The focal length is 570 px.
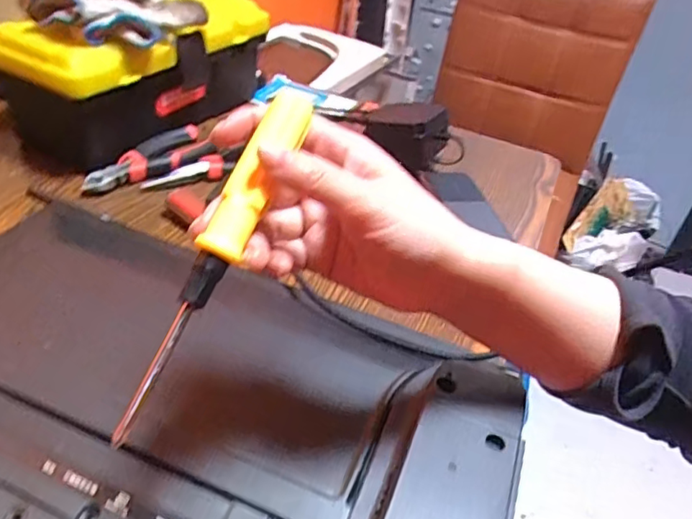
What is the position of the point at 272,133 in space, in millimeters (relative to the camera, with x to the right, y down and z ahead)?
(-30, -52, 236)

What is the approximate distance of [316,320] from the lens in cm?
39.4

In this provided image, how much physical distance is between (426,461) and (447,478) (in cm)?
1.3

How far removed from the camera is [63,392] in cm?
32.5

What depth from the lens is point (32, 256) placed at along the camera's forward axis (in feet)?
1.388

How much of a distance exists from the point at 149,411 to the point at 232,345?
66 mm

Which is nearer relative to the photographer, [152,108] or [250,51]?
[152,108]

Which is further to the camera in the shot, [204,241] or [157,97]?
[157,97]

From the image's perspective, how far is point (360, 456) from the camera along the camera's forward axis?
1.052ft

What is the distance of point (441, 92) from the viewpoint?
1332 mm

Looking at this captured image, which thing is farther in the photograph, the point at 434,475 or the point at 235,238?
the point at 434,475

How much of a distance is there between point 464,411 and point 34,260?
12.67 inches

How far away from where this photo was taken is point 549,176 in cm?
67.6

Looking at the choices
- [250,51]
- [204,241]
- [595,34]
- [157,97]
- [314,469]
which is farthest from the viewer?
[595,34]

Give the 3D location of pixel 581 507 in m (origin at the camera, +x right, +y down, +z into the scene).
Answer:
(0.450, 0.473, 1.095)

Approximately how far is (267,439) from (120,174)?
1.111 feet

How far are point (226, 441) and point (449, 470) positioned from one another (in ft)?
0.404

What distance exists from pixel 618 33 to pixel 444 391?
1002mm

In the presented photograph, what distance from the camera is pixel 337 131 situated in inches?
10.62

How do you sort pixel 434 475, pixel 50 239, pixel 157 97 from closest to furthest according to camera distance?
1. pixel 434 475
2. pixel 50 239
3. pixel 157 97

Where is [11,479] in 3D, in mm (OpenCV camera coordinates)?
(-161, 105, 275)

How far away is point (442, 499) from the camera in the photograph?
0.905 ft

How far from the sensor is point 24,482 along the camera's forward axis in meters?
0.275
